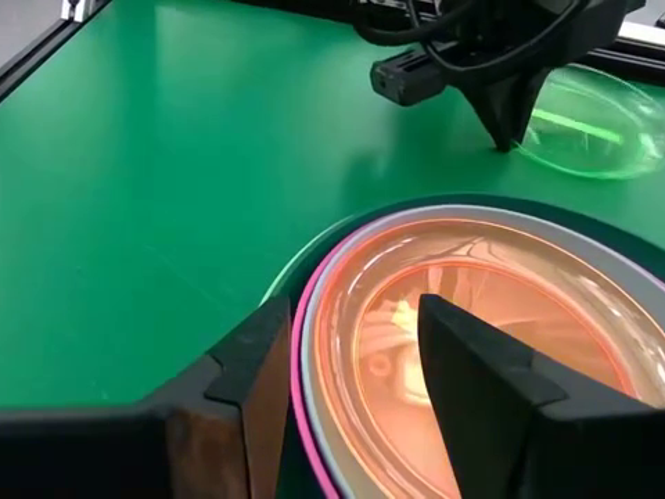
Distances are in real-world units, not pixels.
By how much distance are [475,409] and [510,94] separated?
297 mm

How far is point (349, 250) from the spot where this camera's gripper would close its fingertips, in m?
0.100

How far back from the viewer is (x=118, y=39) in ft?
1.266

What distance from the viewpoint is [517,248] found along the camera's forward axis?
0.222 metres

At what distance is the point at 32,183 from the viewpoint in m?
0.257

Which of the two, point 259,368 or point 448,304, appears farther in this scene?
point 448,304

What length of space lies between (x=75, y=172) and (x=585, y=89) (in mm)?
469

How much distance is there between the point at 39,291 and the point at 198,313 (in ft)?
0.256

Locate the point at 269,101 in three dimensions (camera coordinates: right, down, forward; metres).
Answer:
(-0.051, -0.118, 0.357)

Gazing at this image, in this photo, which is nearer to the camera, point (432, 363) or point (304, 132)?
point (432, 363)

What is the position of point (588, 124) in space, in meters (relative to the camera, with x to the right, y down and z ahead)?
(0.230, -0.113, 0.415)

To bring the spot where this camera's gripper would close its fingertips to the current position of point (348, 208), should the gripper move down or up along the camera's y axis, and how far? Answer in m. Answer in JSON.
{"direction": "up", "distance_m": 0.045}

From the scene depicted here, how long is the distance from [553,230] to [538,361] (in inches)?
6.69

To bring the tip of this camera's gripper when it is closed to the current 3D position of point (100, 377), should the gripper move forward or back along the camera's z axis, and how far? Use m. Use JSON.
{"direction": "forward", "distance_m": 0.080}

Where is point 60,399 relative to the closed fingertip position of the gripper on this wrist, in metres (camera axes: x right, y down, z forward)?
(-0.118, 0.044, 0.070)

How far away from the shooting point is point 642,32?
0.556 metres

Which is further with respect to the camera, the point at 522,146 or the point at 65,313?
the point at 522,146

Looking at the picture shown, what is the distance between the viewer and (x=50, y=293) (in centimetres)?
21.2

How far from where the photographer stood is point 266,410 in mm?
75

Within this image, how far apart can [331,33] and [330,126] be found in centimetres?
16.9

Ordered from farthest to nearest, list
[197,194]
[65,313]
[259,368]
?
1. [197,194]
2. [65,313]
3. [259,368]

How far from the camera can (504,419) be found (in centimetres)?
6.8

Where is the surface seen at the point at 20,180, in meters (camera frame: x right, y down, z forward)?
(-0.187, -0.041, 0.256)

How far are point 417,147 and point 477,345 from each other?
0.945ft

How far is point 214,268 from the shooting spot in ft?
0.784

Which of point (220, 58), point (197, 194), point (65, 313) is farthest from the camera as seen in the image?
point (220, 58)

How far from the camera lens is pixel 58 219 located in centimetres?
24.3
